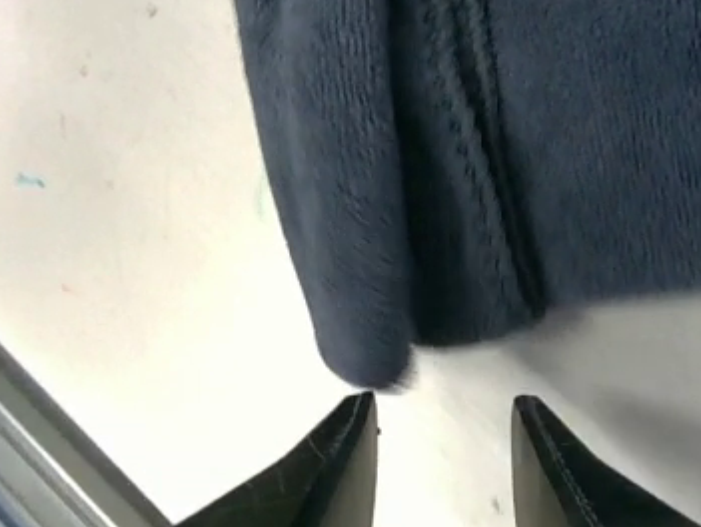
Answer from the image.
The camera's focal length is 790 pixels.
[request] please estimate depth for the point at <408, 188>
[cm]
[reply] 15.2 centimeters
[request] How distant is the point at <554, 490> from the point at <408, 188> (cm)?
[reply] 7.4 centimeters
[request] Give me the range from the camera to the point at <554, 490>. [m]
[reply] 0.092 meters
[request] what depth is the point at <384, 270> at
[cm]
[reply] 14.9 centimeters
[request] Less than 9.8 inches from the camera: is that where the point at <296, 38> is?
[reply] yes
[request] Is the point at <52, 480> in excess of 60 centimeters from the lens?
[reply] no
